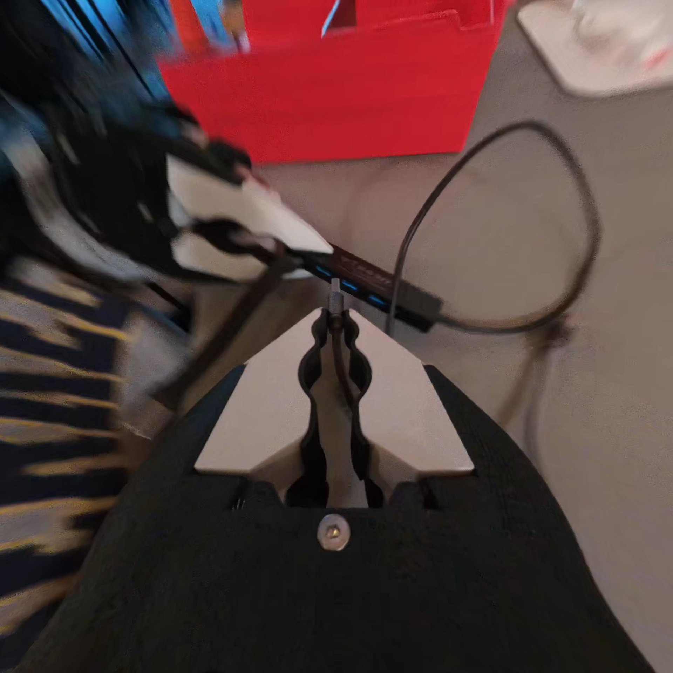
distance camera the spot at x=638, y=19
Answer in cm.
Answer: From where the picture was taken, the spot at x=638, y=19 is about 29.9 cm away.
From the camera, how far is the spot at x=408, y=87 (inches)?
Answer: Along the camera's viewing axis, the spot at x=408, y=87 is 9.1 in out.
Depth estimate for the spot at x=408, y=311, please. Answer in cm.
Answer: The range from the camera to the spot at x=408, y=311 is 17.0 cm.
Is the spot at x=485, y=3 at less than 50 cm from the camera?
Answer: Yes
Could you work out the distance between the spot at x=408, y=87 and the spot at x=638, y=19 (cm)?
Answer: The vector from the spot at x=408, y=87 to the spot at x=638, y=19 has a length of 30.0 cm.
